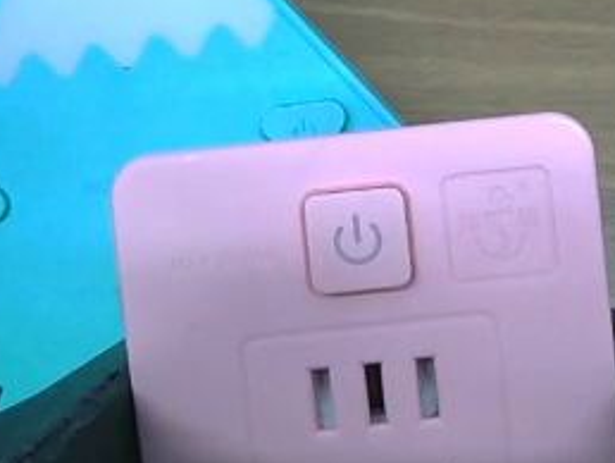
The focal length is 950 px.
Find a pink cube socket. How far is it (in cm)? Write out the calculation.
Location: (368, 313)
Edge pixels: (137, 397), (611, 347)
Span in the image = sqrt((611 - 137)^2 + (397 - 347)^2) = 477 px
Physical span: about 5.8 cm
Distance = focal length * physical span / span in the image = 950 * 5.8 / 477 = 11.6 cm
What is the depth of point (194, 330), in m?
0.113
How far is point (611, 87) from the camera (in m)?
0.217
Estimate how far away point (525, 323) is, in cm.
11.2
